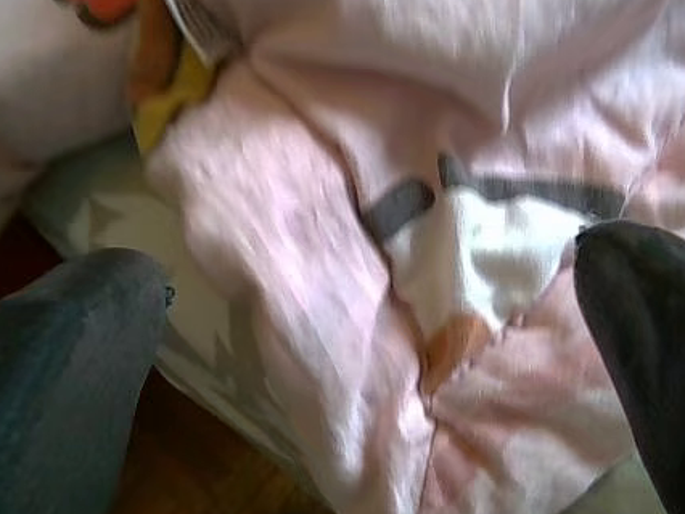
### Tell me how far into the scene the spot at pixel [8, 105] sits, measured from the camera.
Around 7.9 inches

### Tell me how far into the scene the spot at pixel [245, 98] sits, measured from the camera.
Around 6.5 inches

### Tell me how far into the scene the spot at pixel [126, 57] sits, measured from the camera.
Around 7.6 inches

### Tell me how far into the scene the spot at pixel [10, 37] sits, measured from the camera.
Around 7.7 inches

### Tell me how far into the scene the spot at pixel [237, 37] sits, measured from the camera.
Around 6.7 inches

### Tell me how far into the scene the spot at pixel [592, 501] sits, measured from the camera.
Around 6.4 inches

